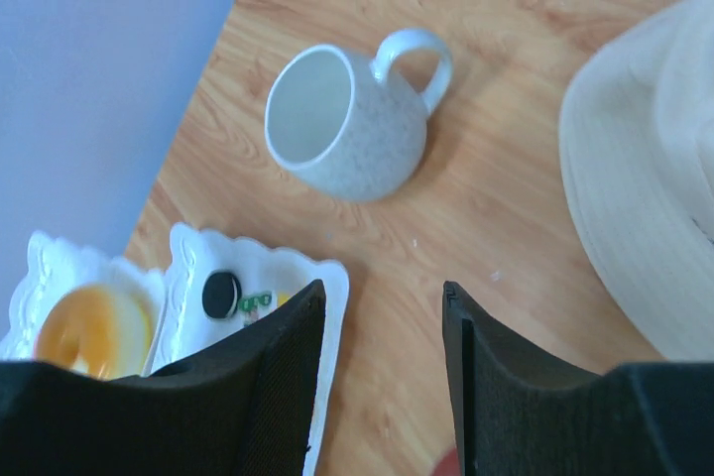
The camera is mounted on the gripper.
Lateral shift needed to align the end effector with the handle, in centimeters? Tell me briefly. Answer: Roughly 0.8 cm right.
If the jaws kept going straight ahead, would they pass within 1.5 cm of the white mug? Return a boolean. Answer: false
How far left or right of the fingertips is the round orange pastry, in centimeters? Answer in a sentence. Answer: That's 15.7 cm left.
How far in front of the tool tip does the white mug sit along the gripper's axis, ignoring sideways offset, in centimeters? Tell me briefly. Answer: Estimated 12.0 cm.
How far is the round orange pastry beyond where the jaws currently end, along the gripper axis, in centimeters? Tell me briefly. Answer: About 1.9 cm.
